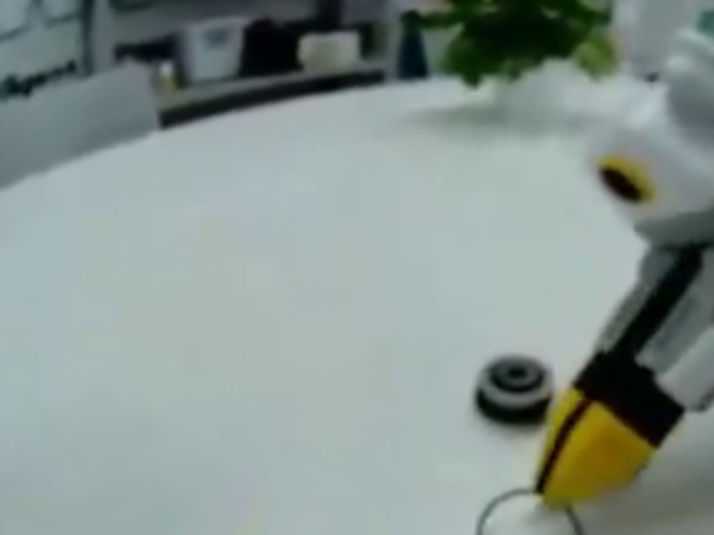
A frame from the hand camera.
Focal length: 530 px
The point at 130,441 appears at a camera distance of 279 millimeters.
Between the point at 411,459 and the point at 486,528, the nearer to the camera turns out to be the point at 486,528.
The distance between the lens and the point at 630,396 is 172 millimeters.
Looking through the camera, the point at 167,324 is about 389 millimeters away.
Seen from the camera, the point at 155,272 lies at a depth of 475 millimeters.
